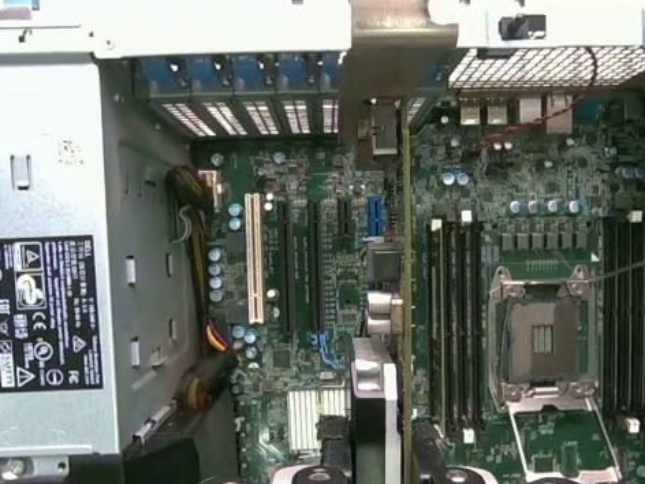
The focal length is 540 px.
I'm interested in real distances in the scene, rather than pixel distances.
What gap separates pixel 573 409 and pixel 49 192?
342 millimetres

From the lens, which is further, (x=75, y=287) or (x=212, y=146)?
(x=212, y=146)

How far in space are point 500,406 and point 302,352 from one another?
0.144 m

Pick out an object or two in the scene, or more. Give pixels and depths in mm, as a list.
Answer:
- motherboard (308,349): 369 mm
- power supply (33,306): 226 mm
- open processor socket (541,334): 366 mm
- gpu (375,446): 130 mm

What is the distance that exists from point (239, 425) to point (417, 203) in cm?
19.7

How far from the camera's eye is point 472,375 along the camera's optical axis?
0.366 m

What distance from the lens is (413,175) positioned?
370 mm

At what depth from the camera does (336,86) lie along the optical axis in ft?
0.860

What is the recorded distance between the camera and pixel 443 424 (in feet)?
1.173

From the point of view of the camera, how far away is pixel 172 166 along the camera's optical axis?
1.074ft

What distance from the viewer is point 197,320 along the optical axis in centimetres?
36.3

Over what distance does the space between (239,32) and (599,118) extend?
269 mm

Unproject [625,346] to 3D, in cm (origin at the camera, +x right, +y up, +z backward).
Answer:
(21.3, -7.3, -36.4)

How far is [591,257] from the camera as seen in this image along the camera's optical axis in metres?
0.367

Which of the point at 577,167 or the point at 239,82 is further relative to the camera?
the point at 577,167

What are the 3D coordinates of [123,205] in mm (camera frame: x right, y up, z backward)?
(-90, 16, -248)

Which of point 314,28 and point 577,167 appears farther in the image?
point 577,167

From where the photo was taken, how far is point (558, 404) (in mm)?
357
